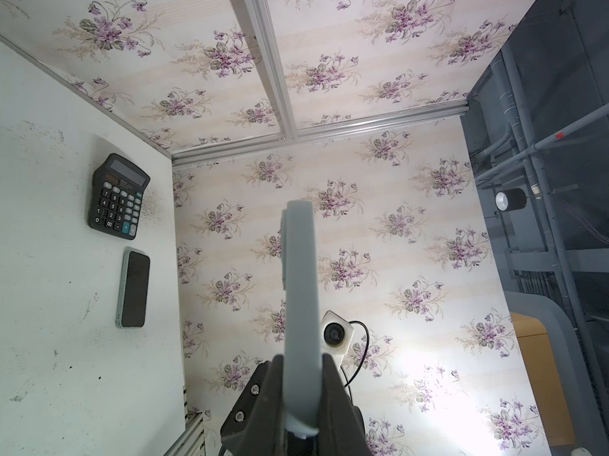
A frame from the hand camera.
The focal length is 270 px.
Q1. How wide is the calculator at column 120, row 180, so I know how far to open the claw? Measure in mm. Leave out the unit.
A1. 103

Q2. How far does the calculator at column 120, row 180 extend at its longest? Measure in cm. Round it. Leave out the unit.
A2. 15

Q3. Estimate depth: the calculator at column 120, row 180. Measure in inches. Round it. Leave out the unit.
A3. 22

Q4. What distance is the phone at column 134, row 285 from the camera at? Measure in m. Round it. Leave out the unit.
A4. 0.58

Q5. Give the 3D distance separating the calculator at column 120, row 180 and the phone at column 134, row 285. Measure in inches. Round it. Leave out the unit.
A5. 8

